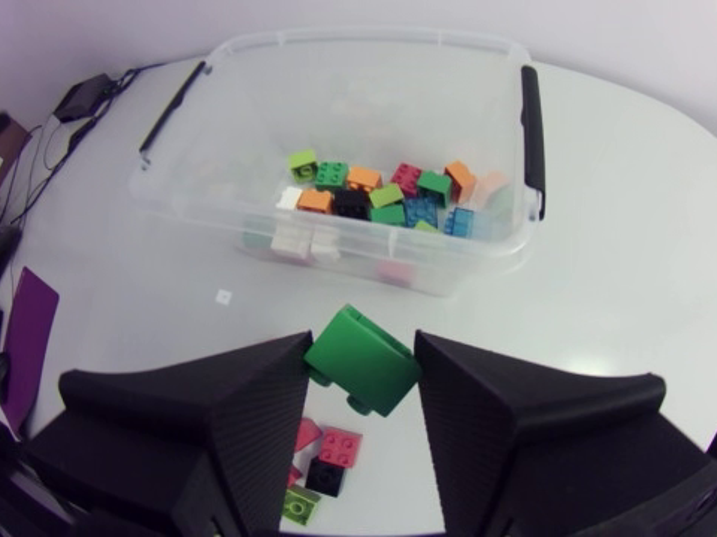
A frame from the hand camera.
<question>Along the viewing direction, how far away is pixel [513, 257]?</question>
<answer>Approx. 14.7 centimetres</answer>
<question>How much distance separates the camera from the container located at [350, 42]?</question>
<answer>Approx. 23.8 centimetres</answer>
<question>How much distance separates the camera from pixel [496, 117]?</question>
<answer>Approx. 25.3 centimetres</answer>
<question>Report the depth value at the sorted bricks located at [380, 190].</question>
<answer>Approx. 33.6 centimetres</answer>
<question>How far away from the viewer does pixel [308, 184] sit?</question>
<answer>Approx. 39.2 centimetres</answer>
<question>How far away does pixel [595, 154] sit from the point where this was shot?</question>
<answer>Approx. 34.1 centimetres</answer>
